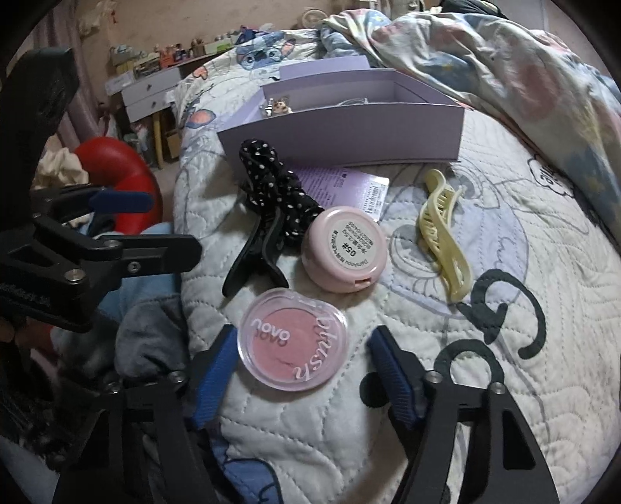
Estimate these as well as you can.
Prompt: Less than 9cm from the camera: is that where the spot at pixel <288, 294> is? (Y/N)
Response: N

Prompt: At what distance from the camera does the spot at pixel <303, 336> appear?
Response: 11.1cm

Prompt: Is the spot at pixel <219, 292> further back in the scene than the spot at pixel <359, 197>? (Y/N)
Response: N

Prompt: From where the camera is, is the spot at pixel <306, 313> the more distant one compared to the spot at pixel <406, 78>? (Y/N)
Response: N

